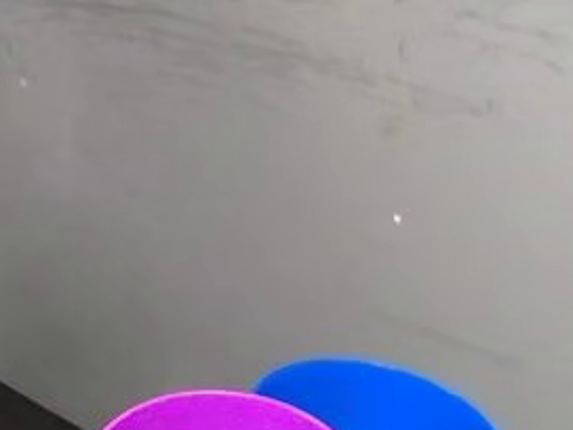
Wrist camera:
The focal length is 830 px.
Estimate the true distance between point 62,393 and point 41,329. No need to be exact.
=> roughly 0.09 meters
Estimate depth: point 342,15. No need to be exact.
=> I'd say 0.61 meters.
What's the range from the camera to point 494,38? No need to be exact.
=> Looks like 0.57 meters.
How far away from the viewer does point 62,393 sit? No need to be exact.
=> Roughly 0.97 meters from the viewpoint.
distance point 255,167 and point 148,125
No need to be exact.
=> About 0.12 meters apart.
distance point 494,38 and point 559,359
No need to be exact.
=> Around 0.23 meters.
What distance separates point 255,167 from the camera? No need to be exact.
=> Roughly 0.70 meters from the viewpoint.
